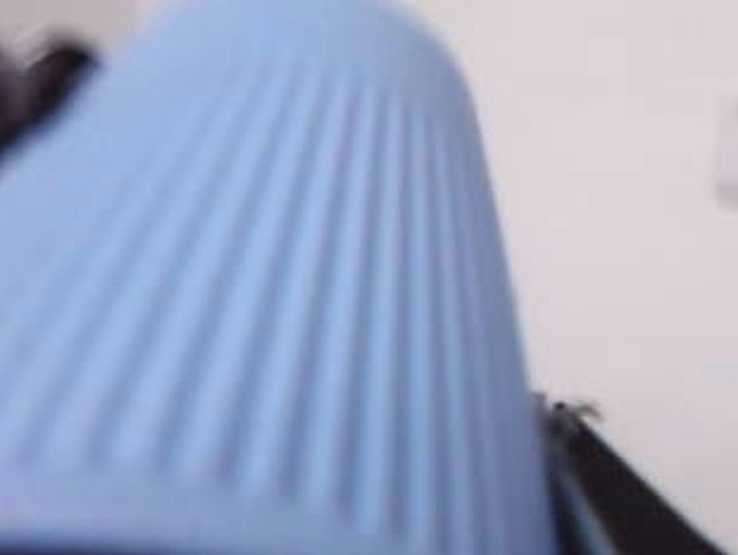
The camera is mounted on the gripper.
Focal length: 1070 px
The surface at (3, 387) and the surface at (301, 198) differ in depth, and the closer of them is the surface at (3, 387).
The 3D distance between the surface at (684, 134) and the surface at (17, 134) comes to 31.8 inches.
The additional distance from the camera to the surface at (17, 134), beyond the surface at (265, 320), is 2.6 inches.
